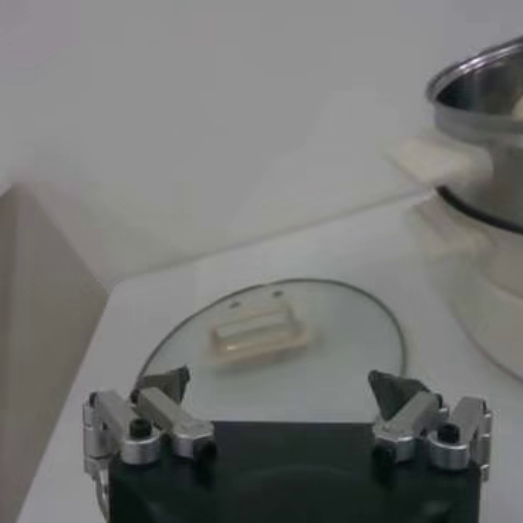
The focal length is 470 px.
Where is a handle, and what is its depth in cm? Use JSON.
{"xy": [439, 161], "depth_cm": 30.5}
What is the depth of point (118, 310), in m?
0.665
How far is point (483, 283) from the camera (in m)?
0.361
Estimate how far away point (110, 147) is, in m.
0.645
